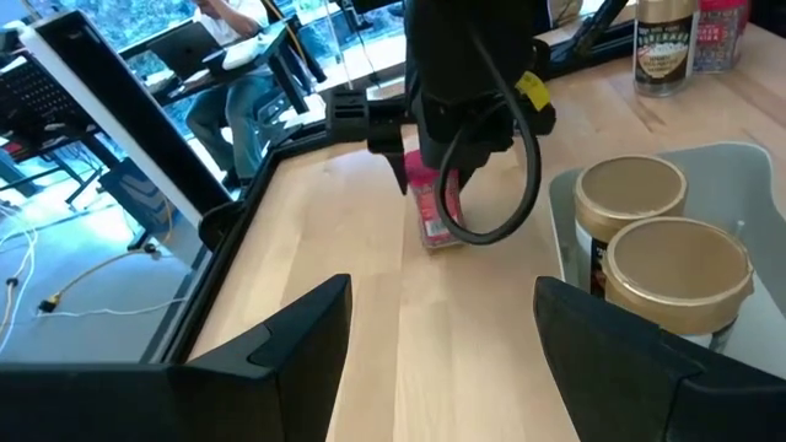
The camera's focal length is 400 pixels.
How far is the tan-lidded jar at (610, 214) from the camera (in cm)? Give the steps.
Physical size ~ 7.2 cm
Edge pixels: (578, 249), (662, 160)
Size in the image = sqrt((662 - 578)**2 + (249 - 160)**2) = 122 px
Depth = focal length * physical size / size in the image = 400 * 7.2 / 122 = 23.6 cm
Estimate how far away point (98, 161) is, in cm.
258.3
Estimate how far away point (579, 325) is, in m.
0.082
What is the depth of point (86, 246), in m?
2.880
